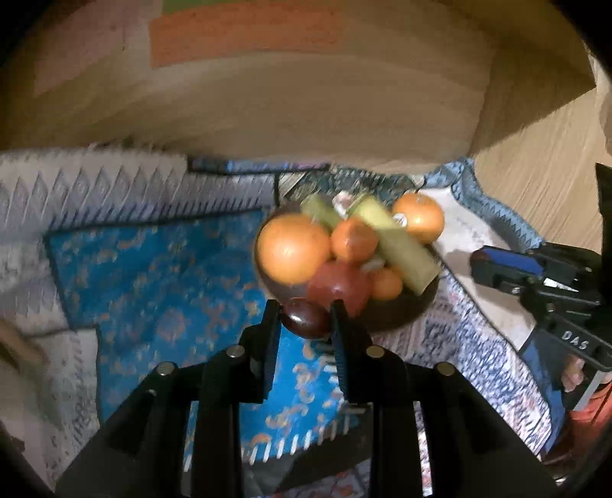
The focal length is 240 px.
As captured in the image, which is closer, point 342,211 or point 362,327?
point 362,327

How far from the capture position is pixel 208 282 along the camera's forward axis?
210 millimetres

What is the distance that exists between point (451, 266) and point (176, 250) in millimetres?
309

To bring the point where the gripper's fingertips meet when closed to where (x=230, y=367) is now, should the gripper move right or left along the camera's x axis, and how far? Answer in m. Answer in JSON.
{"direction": "left", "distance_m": 0.025}

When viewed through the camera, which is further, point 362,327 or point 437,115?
point 437,115

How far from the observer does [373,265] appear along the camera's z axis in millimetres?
198

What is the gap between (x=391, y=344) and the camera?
183 millimetres

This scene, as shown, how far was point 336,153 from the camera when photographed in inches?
12.09

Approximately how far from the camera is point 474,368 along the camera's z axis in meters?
0.156

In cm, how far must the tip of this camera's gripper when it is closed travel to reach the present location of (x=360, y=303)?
6.2

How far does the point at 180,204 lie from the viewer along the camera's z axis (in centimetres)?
19.3

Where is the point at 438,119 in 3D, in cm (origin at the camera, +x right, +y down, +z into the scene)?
(22.0, -21.1, 30.2)

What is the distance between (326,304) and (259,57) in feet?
0.828

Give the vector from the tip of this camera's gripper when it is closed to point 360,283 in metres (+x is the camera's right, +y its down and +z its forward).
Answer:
(0.042, -0.007, 0.045)

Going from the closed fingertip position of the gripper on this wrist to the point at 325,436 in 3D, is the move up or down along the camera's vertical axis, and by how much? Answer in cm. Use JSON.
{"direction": "down", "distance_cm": 10.1}

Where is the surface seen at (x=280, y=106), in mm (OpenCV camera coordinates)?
(-30, -163, 237)

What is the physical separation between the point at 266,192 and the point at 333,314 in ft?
0.694

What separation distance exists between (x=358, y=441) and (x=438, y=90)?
1.442 ft

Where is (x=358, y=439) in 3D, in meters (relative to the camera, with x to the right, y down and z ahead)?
(0.038, 0.139, 0.125)

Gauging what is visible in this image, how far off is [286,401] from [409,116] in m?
0.383

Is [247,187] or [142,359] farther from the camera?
[247,187]

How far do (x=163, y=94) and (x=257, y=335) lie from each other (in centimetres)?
25.6

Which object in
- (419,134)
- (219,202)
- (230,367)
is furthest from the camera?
(419,134)

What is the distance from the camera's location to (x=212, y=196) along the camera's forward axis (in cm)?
23.4

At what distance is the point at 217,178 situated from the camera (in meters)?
0.240

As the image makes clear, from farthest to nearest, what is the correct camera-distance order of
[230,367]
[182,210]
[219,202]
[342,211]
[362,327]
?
[342,211], [219,202], [182,210], [362,327], [230,367]

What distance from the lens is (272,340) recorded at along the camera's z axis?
0.090 meters
